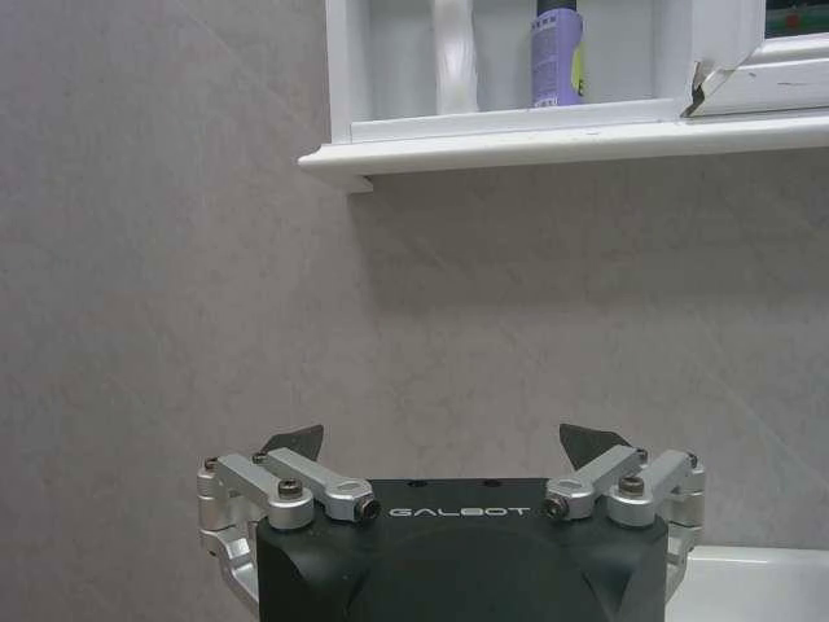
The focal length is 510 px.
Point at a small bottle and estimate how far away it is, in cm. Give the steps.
Position in the image: (557, 26)
Edge pixels: (533, 53), (582, 53)
Apparent size = 582 - 533 = 49 px
Physical size ≈ 4.1 cm
Distance from the camera = focal length × physical size / apparent size = 510 × 4.1 / 49 = 42.7 cm
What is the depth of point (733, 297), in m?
0.48
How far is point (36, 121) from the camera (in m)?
0.58
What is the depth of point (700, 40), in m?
0.36
